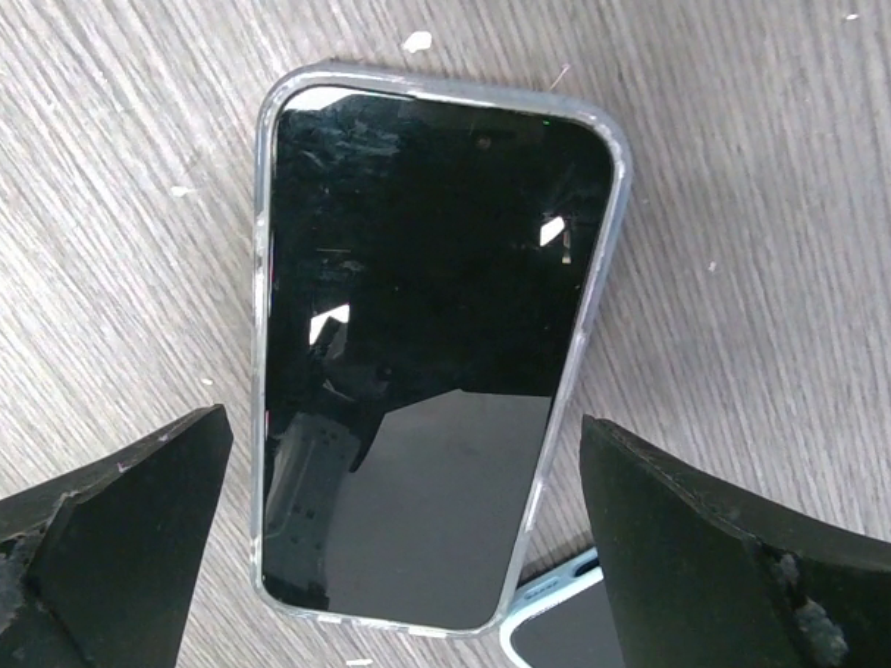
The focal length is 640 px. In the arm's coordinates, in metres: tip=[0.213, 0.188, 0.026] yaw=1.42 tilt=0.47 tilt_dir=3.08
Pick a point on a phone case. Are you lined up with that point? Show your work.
Phone case: pixel (329, 74)
Going straight down, the gripper lands at: (402, 406)
Gap right in the picture: about -0.014 m
Gap up in the picture: about 0.076 m
Picture right, in the arm's axes = (cos(yaw), sin(yaw)) = (cos(1.42), sin(1.42)) = (0.150, 0.989)
Picture up, in the arm's axes = (-sin(yaw), cos(yaw)) = (-0.989, 0.150)
Move = gap right * picture right + gap up * picture up = -0.014 * (0.150, 0.989) + 0.076 * (-0.989, 0.150) = (-0.077, -0.002) m
New position = tip + move = (0.213, 0.188) + (-0.077, -0.002) = (0.136, 0.186) m
Distance to move = sqrt((-0.077)^2 + (-0.002)^2) = 0.077 m
Lined up (within 0.02 m)? 0.077 >= 0.02, so no
